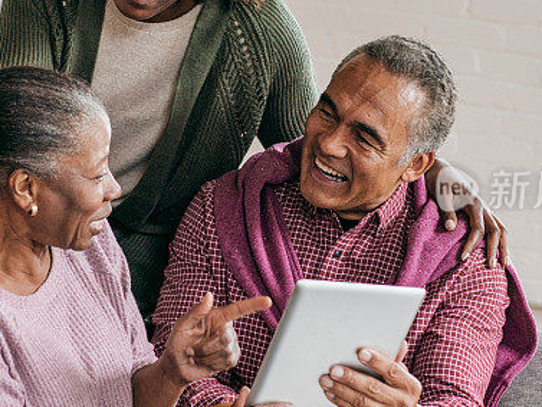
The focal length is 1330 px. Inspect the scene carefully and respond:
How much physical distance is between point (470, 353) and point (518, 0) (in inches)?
84.8

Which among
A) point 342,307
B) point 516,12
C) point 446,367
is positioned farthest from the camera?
point 516,12

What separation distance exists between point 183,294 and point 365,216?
34cm

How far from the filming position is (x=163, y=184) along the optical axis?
2437 mm

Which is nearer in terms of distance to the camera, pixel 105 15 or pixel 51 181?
pixel 51 181

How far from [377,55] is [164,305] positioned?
551mm

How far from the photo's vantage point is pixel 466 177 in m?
2.37

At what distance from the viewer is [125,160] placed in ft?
8.06

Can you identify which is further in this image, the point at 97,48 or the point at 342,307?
the point at 97,48

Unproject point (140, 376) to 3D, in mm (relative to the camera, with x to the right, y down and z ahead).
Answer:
(-198, 261, 2010)

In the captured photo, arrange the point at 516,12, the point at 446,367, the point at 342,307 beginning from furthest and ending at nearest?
the point at 516,12
the point at 446,367
the point at 342,307

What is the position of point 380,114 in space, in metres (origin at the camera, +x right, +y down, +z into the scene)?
(0.18, -0.14, 2.16)

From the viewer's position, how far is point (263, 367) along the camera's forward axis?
183cm

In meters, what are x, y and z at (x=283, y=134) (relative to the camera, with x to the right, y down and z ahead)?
(0.02, -0.13, 2.52)

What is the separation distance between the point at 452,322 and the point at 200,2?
730mm

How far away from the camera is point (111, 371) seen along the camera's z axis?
6.48 feet

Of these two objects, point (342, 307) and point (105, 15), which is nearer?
point (342, 307)

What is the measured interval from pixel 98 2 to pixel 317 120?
1.54 feet

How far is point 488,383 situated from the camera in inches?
88.9

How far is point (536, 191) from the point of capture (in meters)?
4.19

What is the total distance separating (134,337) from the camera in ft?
6.86

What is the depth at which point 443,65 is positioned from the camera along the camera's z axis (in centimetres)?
224

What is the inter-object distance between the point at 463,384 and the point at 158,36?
82 centimetres
